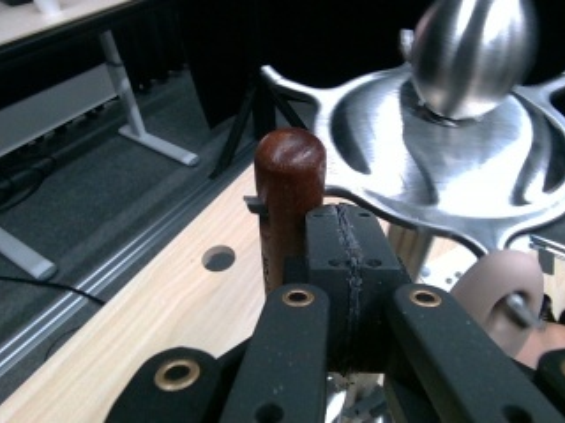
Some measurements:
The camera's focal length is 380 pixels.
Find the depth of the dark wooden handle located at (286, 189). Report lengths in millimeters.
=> 99
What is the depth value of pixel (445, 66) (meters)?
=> 0.101
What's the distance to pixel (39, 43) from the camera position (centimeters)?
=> 94.5
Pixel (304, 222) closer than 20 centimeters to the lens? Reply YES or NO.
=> YES
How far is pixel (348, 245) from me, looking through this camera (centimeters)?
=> 8.2
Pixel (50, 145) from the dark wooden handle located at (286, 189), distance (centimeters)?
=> 216.7
